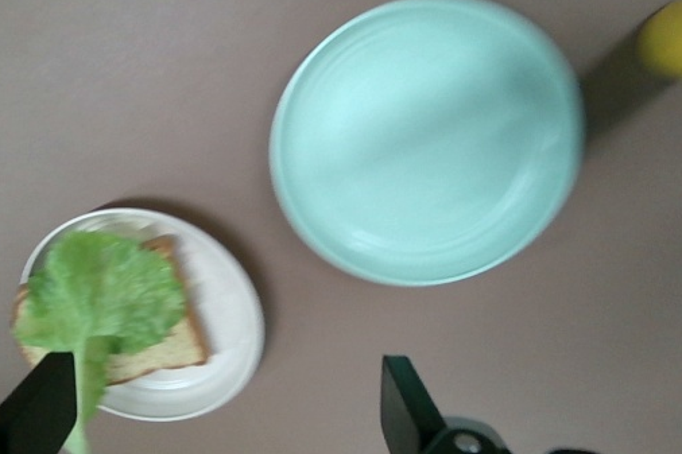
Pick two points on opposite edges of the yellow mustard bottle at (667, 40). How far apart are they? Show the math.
Physical span ≈ 4.3 cm
Edges: (667, 6), (667, 76)
Span in the image = 76 - 6 = 70 px
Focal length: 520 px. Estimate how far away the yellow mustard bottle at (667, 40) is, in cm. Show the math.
Depth = focal length · physical span / span in the image = 520 · 4.3 / 70 = 31.9 cm
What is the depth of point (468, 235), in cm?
37.8
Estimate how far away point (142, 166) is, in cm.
40.1
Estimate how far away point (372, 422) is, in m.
0.455
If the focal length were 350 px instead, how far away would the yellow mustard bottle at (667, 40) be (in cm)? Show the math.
Depth = focal length · physical span / span in the image = 350 · 4.3 / 70 = 21.5 cm
